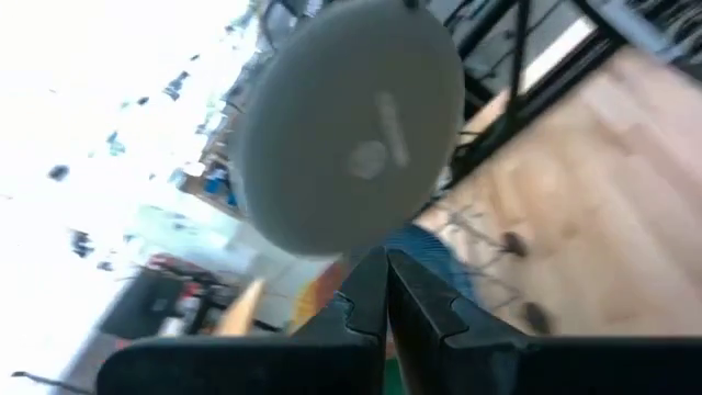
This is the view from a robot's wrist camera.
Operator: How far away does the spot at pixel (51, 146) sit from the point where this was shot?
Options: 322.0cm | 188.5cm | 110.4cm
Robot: 322.0cm
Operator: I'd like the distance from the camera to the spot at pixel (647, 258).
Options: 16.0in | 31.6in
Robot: 16.0in
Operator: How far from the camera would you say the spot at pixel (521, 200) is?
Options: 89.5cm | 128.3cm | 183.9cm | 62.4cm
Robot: 62.4cm
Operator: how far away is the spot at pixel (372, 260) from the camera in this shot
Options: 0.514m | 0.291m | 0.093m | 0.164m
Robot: 0.093m
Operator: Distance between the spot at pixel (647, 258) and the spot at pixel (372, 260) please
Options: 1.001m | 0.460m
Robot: 0.460m
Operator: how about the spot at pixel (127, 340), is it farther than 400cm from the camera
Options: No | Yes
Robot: No
